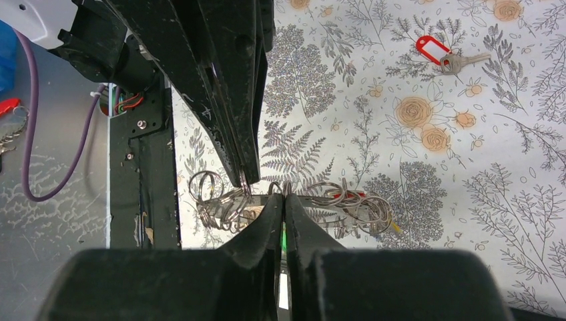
### I want to know how far the surface at (7, 141) is from the camera. Report lengths in m. Just the number.
0.556

### Give the pixel coordinates of the loose red-tagged key. If something is missing from the image, reply "N/A".
(434, 48)

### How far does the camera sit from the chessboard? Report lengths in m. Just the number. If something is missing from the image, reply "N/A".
N/A

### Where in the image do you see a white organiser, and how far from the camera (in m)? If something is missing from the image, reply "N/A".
N/A

### In the actual world, the surface at (454, 188) is how far from the surface at (510, 259)? Report lengths in m. Just the number.
0.084

